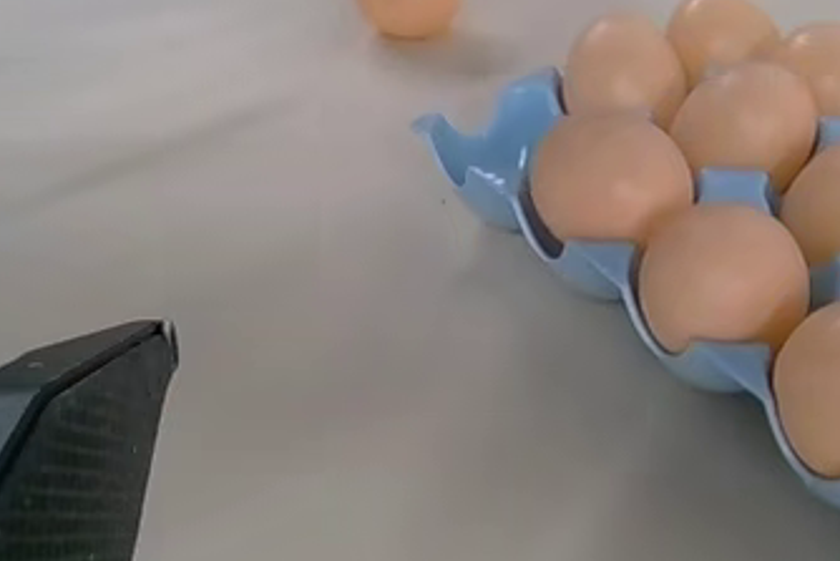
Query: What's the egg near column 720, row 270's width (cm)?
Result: approximately 4.1 centimetres
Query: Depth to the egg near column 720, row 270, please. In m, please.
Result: approximately 0.243 metres
